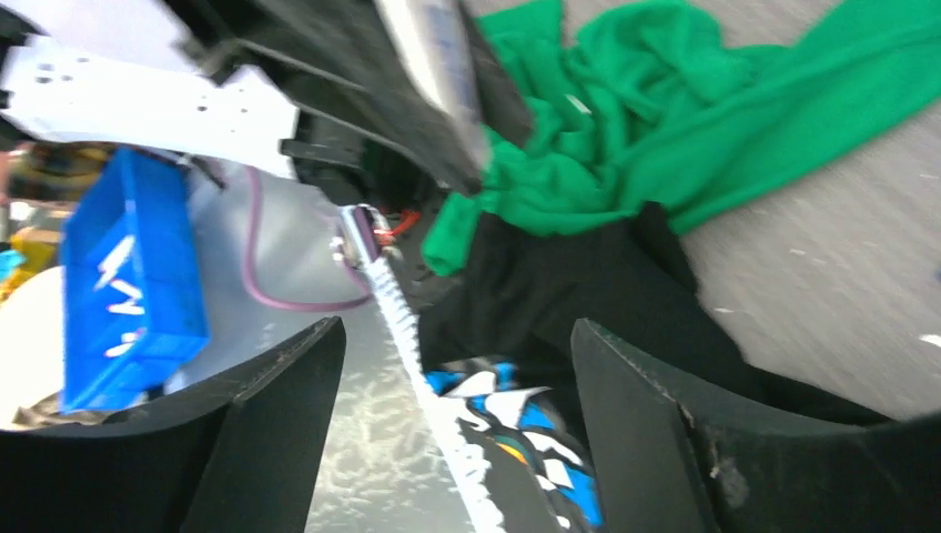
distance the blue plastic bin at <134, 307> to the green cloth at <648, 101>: 649 millimetres.
